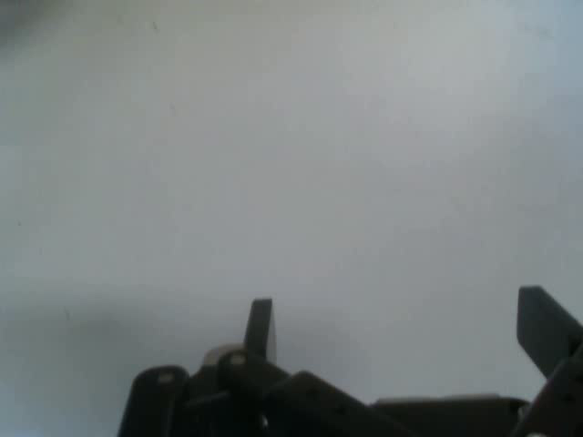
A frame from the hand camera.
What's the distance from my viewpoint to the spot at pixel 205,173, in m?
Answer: About 0.336m.
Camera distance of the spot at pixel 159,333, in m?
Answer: About 0.346m.
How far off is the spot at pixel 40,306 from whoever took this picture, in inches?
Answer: About 13.4in.
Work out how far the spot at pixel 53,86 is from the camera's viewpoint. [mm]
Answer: About 327mm.
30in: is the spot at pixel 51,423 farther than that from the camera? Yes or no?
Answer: No.
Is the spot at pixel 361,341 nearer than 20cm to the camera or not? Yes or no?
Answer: No.
